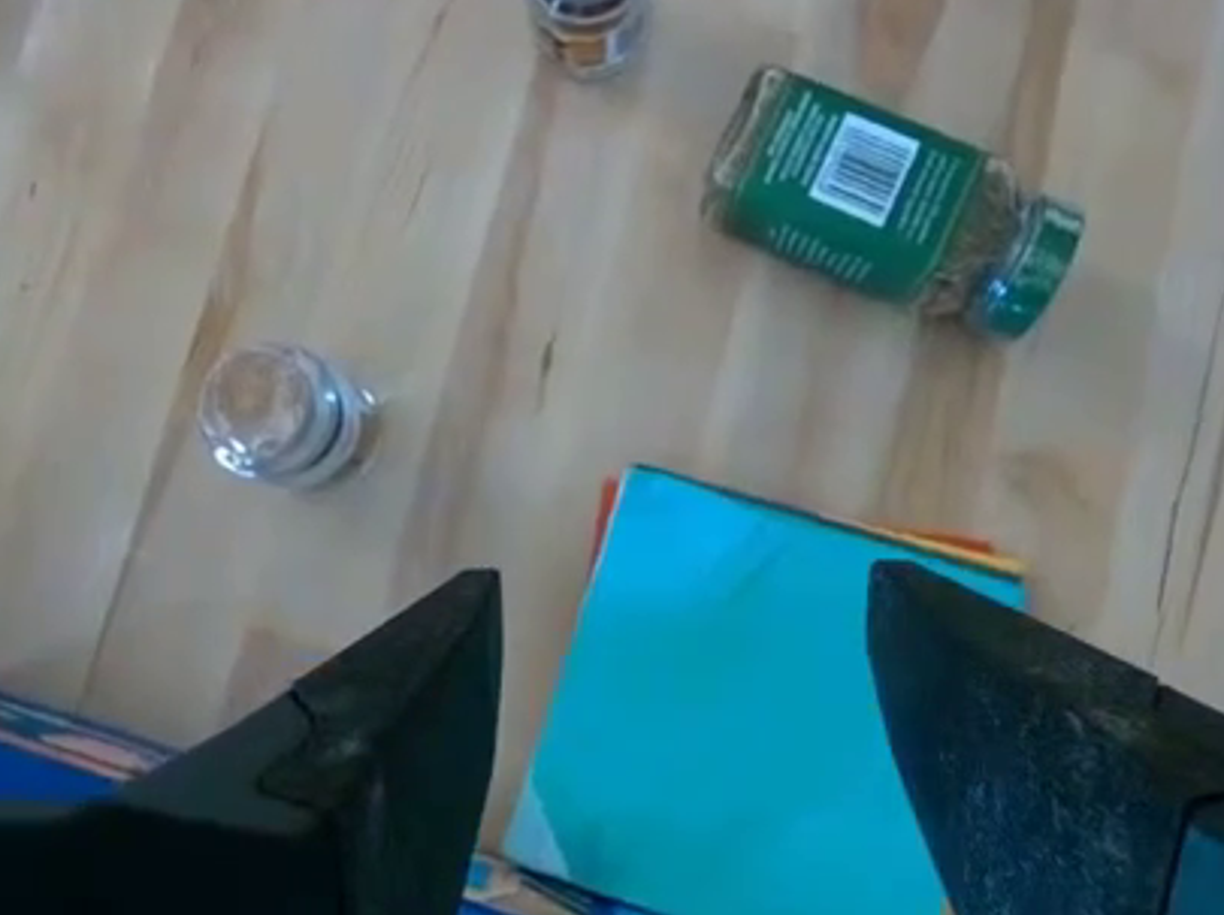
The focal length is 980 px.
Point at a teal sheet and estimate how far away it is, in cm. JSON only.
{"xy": [714, 798], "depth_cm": 29.2}
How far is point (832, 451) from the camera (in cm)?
32.1
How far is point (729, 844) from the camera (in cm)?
29.0
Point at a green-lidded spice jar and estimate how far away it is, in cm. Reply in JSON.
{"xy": [850, 188], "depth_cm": 28.6}
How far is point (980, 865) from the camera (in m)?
0.081
